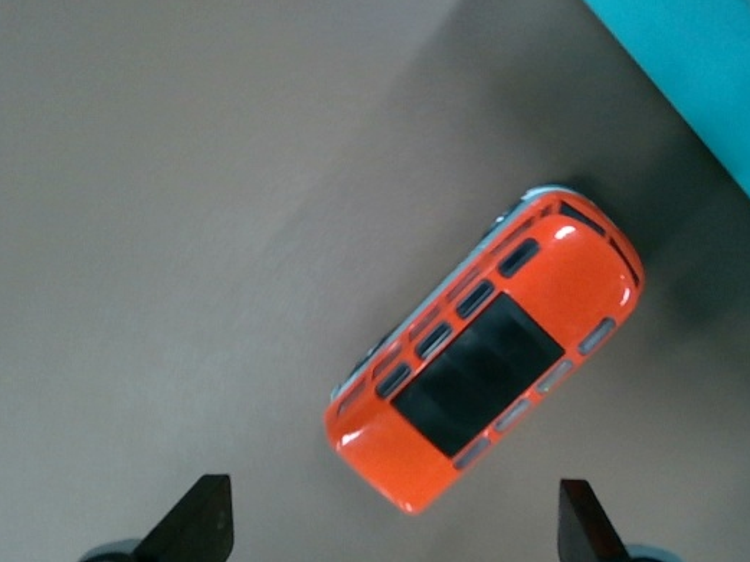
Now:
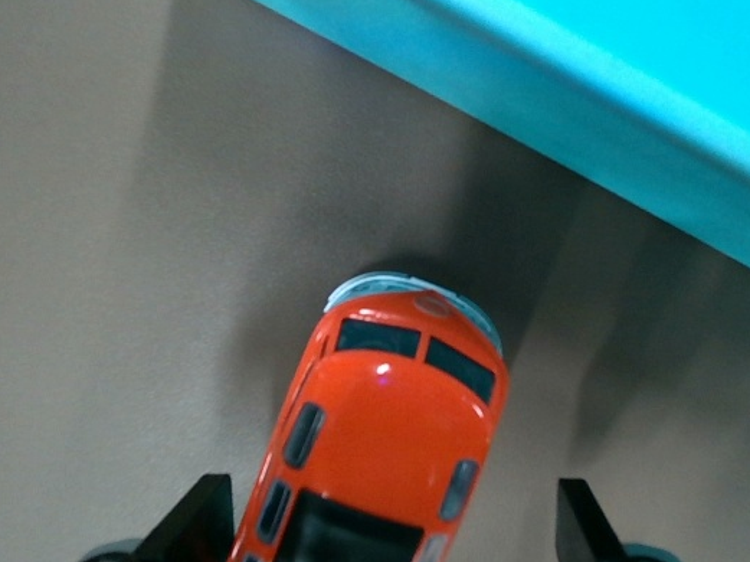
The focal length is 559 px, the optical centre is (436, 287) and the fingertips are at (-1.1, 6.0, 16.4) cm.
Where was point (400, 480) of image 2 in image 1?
[565, 312]
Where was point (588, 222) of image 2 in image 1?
[717, 212]
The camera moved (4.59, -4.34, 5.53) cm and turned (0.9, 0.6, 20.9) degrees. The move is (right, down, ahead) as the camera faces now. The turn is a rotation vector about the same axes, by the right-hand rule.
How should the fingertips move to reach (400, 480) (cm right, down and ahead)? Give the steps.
In image 1: (565, 312)
Lens distortion: small
With the camera's turn undone = (565, 312) rotated by (-0.9, -0.6, -20.9) degrees = (561, 274)
Disparity in y = 274 - 480 = -206 px
Pixels from centre = 274 - 287 = -13 px
Depth = (focal length * move down - pixels from centre * move ahead) / disparity = (559 * (-4.34) - (-13) * 5.53) / (-206) = (-2426.06 - (-71.89)) / (-206) = -2354.17 / (-206) = 11.4 cm
Right of the camera = (x - centre x) * depth / focal length = (400 - 436) * 11.4 / 559 = -0.7 cm
Down from the camera = (y - centre y) * depth / focal length = (480 - 287) * 11.4 / 559 = 3.9 cm
Offset = (right, down, depth) - fingertips = (-0.7, 3.9, 11.4) - (-1.1, 6.0, 16.4) = (0.4, -2.1, -5.0) cm
Between the fingers? no
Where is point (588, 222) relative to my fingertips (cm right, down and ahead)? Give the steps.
In image 1: (717, 212)
Lens distortion: small
With the camera's turn undone = (717, 212) rotated by (-0.9, -0.6, -20.9) degrees = (666, 128)
Disparity in y = 128 - 222 = -94 px
Pixels from centre = 128 - 287 = -159 px
Depth = (focal length * move down - pixels from centre * move ahead) / disparity = (559 * (-4.34) - (-159) * 5.53) / (-94) = (-2426.06 - (-879.27)) / (-94) = -1546.79 / (-94) = 16.5 cm
Right of the camera = (x - centre x) * depth / focal length = (588 - 436) * 16.5 / 559 = 4.5 cm
Down from the camera = (y - centre y) * depth / focal length = (222 - 287) * 16.5 / 559 = -1.9 cm
Offset = (right, down, depth) - fingertips = (4.5, -1.9, 16.5) - (-1.1, 6.0, 16.4) = (5.6, -7.9, 0.1) cm
Between the fingers? no
